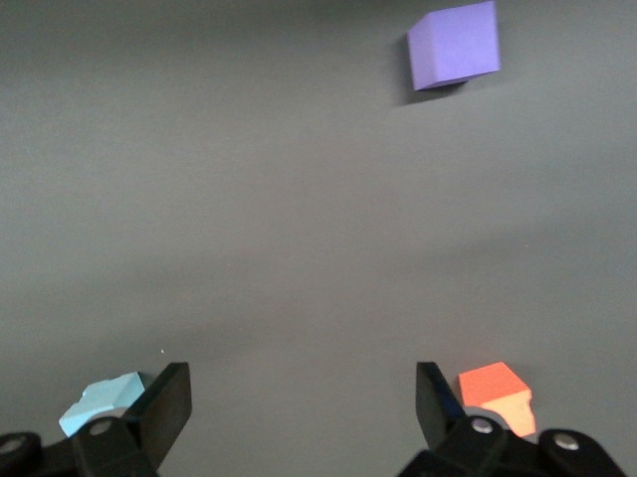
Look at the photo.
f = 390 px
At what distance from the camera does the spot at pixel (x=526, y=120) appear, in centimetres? 43.1 cm
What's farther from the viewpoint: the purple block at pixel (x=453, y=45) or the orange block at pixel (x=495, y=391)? the orange block
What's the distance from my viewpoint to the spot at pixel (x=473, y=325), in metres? 0.487 m
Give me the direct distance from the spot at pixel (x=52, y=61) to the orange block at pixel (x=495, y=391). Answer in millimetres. 598 mm
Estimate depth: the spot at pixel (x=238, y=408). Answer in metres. 0.483 m
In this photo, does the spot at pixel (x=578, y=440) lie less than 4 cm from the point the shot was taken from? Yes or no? no
